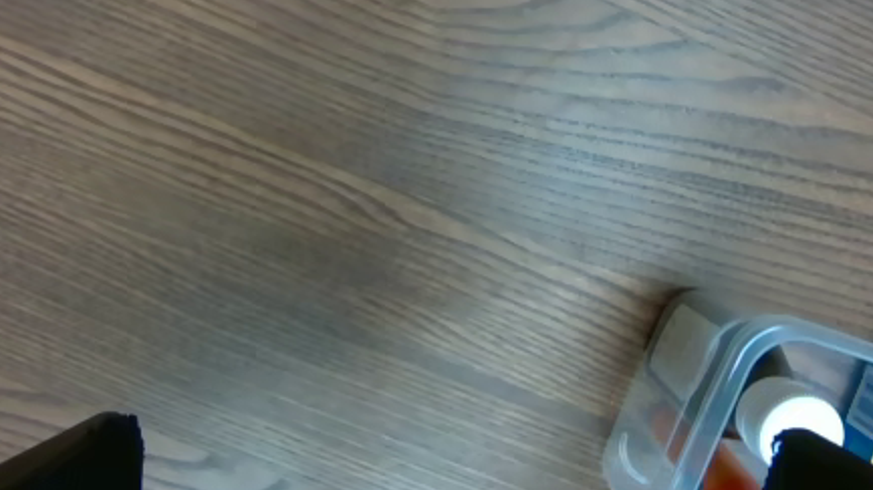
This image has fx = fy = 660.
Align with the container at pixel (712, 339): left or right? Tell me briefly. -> Hmm, right.
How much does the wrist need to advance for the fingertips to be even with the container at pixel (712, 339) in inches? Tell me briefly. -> Close to 5.6 inches.
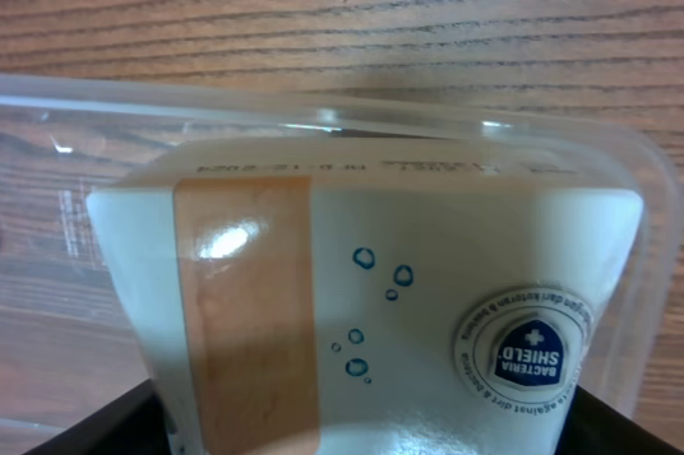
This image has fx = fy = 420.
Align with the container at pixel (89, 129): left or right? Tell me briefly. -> Hmm, left.
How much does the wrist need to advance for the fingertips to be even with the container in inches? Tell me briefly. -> Close to 4.8 inches.
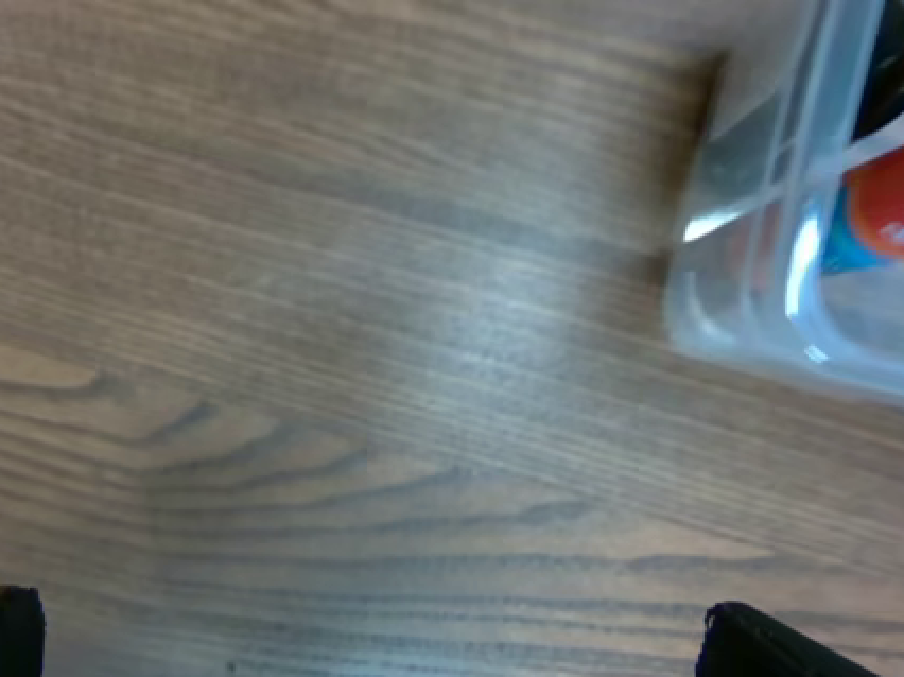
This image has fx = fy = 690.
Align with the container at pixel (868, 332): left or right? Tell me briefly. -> Hmm, right.
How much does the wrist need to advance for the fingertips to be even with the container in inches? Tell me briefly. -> Close to 6.1 inches.
